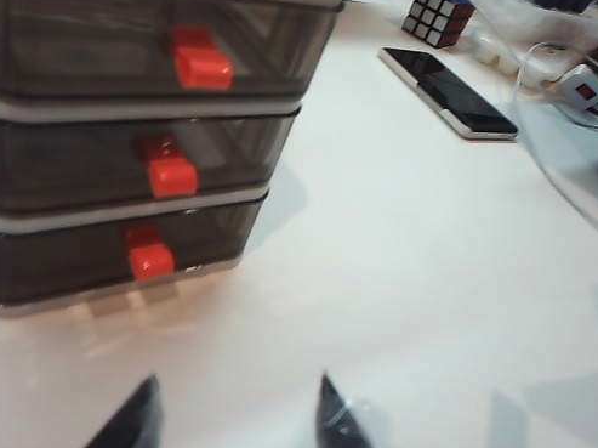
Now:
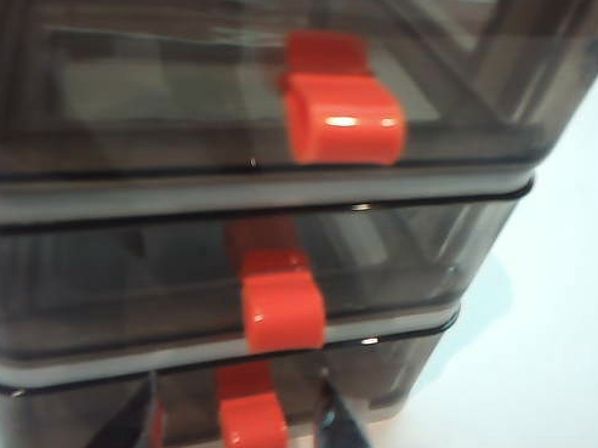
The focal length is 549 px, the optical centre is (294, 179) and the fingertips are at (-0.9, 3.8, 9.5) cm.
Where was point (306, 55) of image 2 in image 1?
[183, 37]
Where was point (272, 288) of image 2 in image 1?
[167, 164]
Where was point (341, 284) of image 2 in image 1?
[202, 170]
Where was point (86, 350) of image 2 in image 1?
[54, 209]
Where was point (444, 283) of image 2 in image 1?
[259, 173]
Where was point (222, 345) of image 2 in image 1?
[134, 207]
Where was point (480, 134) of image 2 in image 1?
[272, 81]
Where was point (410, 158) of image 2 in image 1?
[235, 92]
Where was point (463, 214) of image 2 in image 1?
[266, 127]
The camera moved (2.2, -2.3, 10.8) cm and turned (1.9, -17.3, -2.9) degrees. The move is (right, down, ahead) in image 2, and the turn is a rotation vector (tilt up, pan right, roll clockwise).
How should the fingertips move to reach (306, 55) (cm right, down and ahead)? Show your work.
Same point in image 1: (183, 37)
Lens distortion: small
With the camera's turn undone = (183, 37) rotated by (-1.9, 17.3, 2.9) degrees = (357, 57)
Disparity in x = 357 − 306 = 51 px
Pixels from centre = 357 − 294 = 63 px
Depth = (focal length × move right − pixels from centre × move ahead) / disparity = (549 × 2.2 − 63 × 10.8) / 51 = (1207.8 − 680.4) / 51 = 527.4 / 51 = 10.3 cm
Right of the camera = (x − centre x) × depth / focal length = (306 − 294) × 10.3 / 549 = 0.2 cm
Down from the camera = (y − centre y) × depth / focal length = (55 − 179) × 10.3 / 549 = -2.3 cm
Offset = (right, down, depth) − fingertips = (0.2, -2.3, 10.3) − (-0.9, 3.8, 9.5) = (1.1, -6.1, 0.8) cm
Between the fingers? no
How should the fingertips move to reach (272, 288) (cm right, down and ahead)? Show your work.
Same point in image 1: (167, 164)
Lens distortion: small
With the camera's turn undone = (167, 164) rotated by (-1.9, 17.3, 2.9) degrees = (335, 180)
Disparity in y = 180 − 288 = -108 px
Pixels from centre = 180 − 179 = 1 px
Depth = (focal length × move down − pixels from centre × move ahead) / disparity = (549 × (-2.3) − 1 × 10.8) / (-108) = (-1262.7 − 10.8) / (-108) = -1273.5 / (-108) = 11.8 cm
Right of the camera = (x − centre x) × depth / focal length = (272 − 294) × 11.8 / 549 = -0.5 cm
Down from the camera = (y − centre y) × depth / focal length = (288 − 179) × 11.8 / 549 = 2.3 cm
Offset = (right, down, depth) − fingertips = (-0.5, 2.3, 11.8) − (-0.9, 3.8, 9.5) = (0.4, -1.5, 2.3) cm
Between the fingers? no
